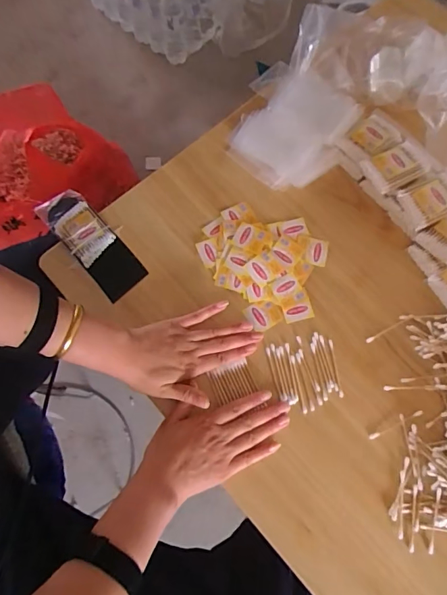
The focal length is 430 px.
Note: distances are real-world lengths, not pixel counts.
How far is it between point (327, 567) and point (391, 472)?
0.128 meters

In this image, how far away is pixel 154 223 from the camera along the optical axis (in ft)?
2.013

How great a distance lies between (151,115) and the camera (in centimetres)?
124.4

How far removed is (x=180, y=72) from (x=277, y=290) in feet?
3.340

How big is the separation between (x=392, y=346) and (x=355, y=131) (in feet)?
1.003

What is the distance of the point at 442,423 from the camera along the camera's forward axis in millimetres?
520

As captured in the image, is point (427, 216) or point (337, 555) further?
point (427, 216)

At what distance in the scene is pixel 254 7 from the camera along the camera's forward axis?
135.9 centimetres

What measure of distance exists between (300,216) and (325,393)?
0.246 m

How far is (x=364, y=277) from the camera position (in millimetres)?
584

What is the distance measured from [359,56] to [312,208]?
0.262m

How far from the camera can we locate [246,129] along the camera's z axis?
0.624m

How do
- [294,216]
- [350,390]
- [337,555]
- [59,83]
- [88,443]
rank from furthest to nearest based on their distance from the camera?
[59,83]
[88,443]
[294,216]
[350,390]
[337,555]

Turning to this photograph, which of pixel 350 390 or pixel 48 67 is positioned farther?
pixel 48 67

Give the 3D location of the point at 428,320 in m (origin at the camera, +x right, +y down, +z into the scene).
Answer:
(0.261, 0.030, 0.552)

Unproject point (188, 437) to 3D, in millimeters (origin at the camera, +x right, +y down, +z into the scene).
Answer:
(-41, 161, 497)

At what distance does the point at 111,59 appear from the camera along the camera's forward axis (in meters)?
1.324

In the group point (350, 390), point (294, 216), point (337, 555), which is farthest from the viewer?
point (294, 216)

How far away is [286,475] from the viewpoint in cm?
50.8

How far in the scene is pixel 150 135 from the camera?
1.241 metres

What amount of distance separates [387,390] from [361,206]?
0.840ft

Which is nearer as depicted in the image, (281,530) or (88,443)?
(281,530)

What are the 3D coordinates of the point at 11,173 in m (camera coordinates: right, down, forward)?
(-0.498, -0.291, 1.016)
